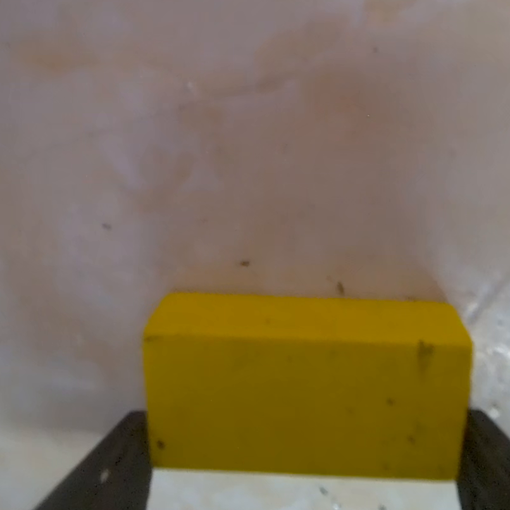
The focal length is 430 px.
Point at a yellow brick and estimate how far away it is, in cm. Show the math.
Location: (288, 385)
Opposite edges: (145, 380), (469, 392)
Size in the image = √((469 - 145)² + (392 - 380)²) = 324 px
Actual size ≈ 6.0 cm
Distance = focal length · actual size / size in the image = 430 · 6.0 / 324 = 8.0 cm
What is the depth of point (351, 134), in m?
0.082
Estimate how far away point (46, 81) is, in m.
0.081
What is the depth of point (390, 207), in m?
0.085
